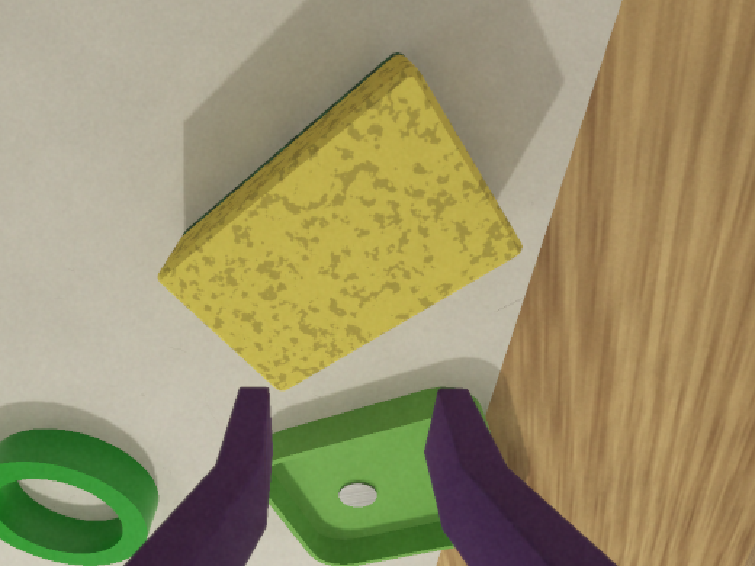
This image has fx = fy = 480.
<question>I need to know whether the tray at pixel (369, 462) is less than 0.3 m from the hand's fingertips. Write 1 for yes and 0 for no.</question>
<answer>1</answer>
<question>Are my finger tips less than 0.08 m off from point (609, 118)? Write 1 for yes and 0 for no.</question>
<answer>0</answer>
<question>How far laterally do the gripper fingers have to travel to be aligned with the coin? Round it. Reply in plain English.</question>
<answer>I'd say 0.02 m right.</answer>
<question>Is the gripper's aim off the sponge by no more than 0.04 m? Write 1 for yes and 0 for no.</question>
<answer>1</answer>
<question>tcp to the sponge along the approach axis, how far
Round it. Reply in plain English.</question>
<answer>0.07 m ahead.</answer>
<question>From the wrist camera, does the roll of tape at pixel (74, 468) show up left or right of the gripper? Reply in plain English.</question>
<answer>Left for the roll of tape.</answer>
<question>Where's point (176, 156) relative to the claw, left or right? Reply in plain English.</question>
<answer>I'm going with left.</answer>
